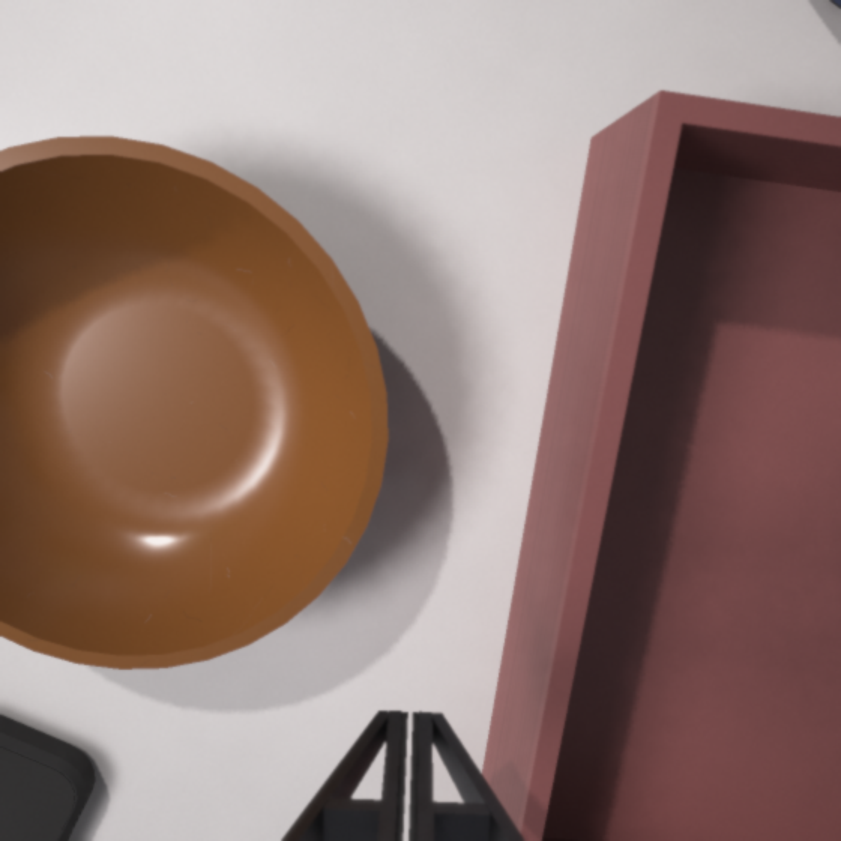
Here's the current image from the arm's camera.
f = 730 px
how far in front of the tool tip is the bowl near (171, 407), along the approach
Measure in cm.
4.7
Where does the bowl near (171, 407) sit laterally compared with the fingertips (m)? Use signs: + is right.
-0.052
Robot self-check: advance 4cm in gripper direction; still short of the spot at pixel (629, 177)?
no
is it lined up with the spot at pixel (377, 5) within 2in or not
no
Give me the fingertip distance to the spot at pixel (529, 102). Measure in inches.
4.7
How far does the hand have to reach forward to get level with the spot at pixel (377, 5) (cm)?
4.9
